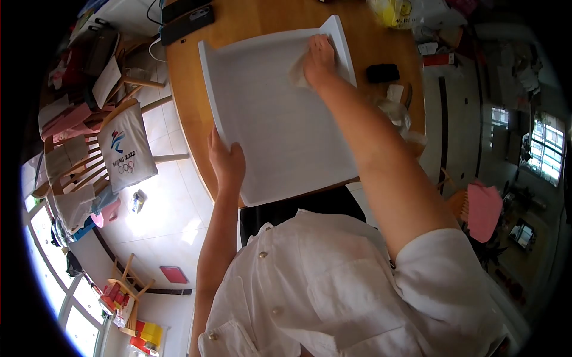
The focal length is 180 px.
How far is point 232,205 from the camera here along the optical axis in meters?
0.31

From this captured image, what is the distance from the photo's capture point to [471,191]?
4.242 feet

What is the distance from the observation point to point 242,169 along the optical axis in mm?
328

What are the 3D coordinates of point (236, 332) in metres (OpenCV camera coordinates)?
(-0.071, 0.166, 0.142)

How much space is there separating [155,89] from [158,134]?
1.200 feet

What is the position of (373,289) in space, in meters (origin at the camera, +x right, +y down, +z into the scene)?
(0.066, 0.096, 0.135)

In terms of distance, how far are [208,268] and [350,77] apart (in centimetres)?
44.7

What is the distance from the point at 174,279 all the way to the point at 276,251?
8.157ft

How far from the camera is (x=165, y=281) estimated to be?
67.12 inches

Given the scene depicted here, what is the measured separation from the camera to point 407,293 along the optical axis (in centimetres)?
11.4

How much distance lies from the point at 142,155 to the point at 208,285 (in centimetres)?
79.7

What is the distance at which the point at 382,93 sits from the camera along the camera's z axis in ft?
1.53

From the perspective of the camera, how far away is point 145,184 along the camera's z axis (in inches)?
48.17

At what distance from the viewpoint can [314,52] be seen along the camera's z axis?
0.32m

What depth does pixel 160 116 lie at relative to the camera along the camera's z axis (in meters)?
1.01

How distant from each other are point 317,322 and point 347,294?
5.0cm

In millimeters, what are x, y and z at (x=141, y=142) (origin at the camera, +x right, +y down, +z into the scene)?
(-772, -197, 617)
